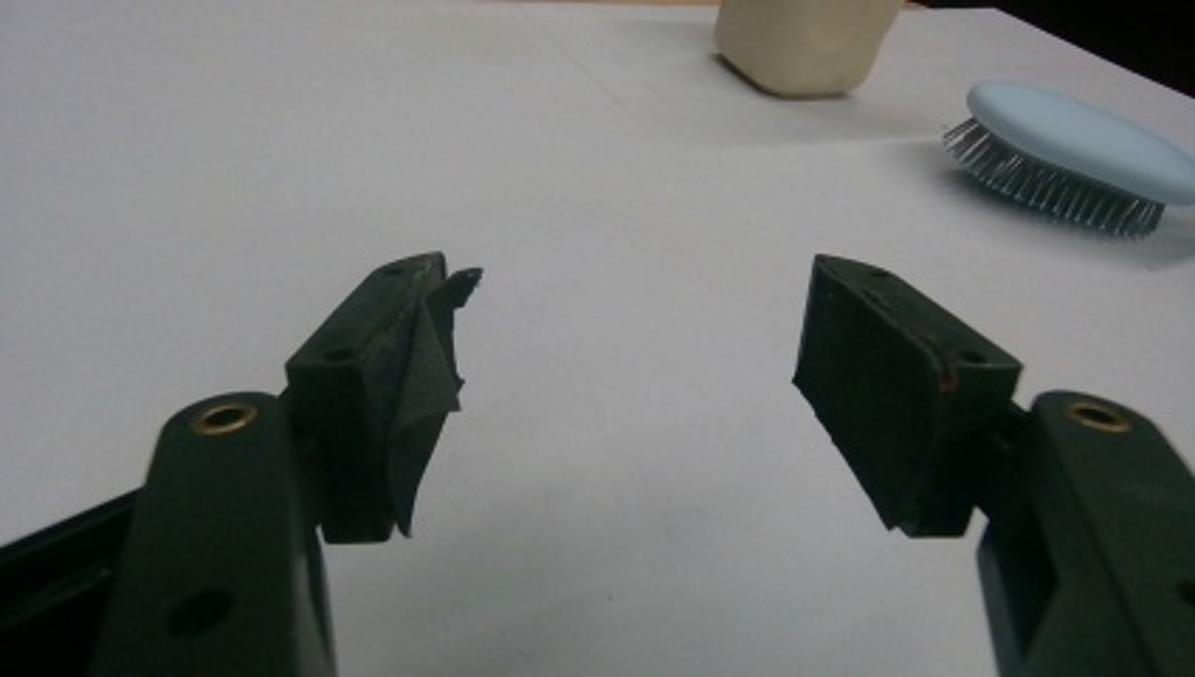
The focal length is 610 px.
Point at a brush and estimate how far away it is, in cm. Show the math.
Position in the image: (1047, 148)
Edge pixels: (1049, 216), (1095, 109)
Apparent size = √((1095 − 1049)² + (216 − 109)²) = 116 px
Actual size ≈ 5.4 cm
Distance = focal length × actual size / apparent size = 610 × 5.4 / 116 = 28.4 cm
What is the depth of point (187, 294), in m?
0.176
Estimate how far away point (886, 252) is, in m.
0.258
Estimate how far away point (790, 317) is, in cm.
21.6
